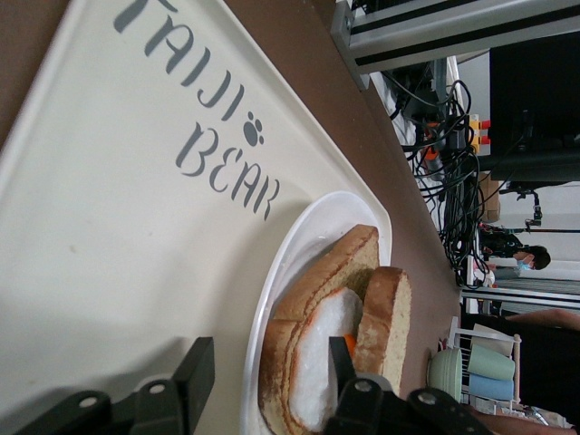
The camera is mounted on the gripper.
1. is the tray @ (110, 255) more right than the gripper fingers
no
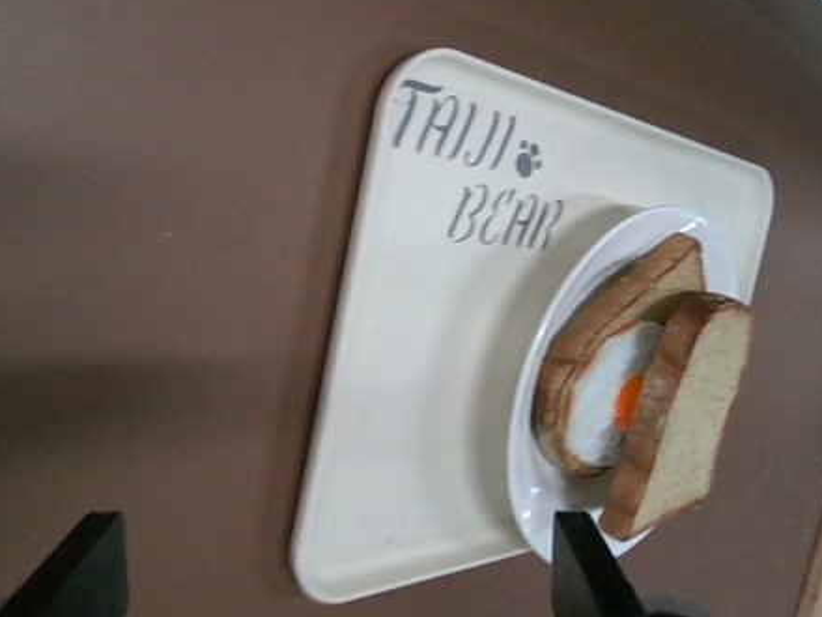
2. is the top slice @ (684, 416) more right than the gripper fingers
yes
